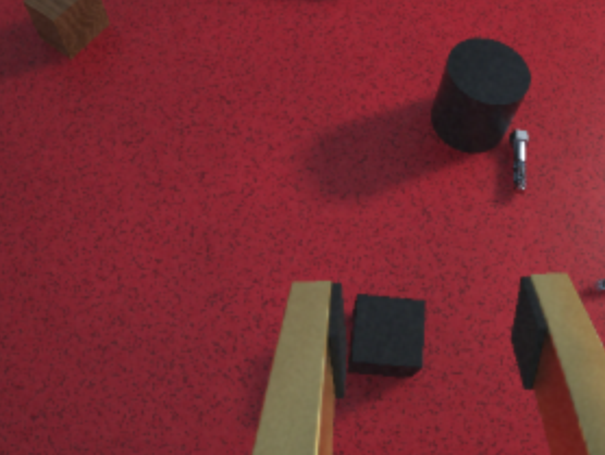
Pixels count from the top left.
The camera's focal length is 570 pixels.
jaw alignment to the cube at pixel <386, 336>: 0 in to the left, then 3 in down
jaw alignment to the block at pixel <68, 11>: 7 in to the left, then 1 in up
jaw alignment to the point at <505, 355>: 2 in to the right, then 4 in down
